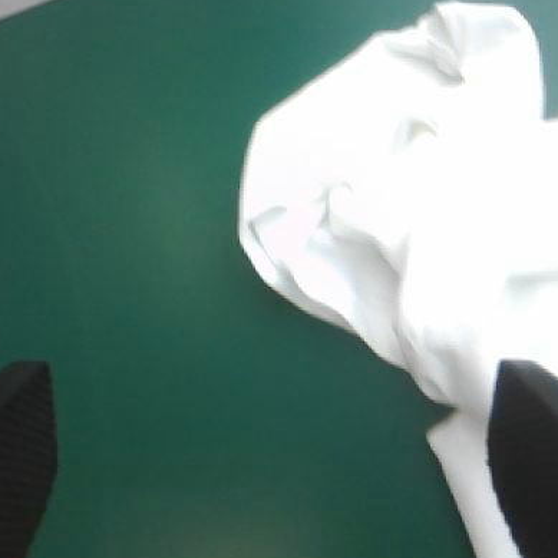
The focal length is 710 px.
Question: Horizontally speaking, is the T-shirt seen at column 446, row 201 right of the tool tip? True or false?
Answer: true

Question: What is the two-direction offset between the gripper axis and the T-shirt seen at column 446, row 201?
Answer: 3.6 inches to the right, then 1.9 inches down

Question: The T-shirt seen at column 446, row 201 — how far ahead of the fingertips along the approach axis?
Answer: 9.7 inches

